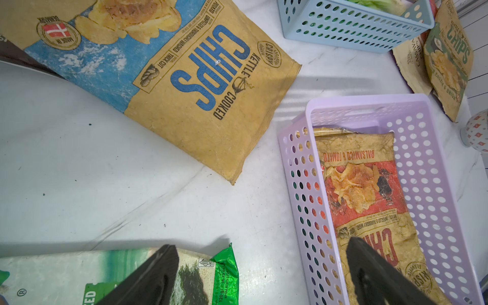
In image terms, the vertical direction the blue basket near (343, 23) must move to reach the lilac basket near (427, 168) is down.
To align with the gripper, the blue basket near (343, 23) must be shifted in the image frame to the left.
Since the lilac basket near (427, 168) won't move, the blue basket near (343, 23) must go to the right in the image to meet it.
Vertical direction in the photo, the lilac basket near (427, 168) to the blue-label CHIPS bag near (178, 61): up.
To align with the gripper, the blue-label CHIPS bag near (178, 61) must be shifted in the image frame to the right.
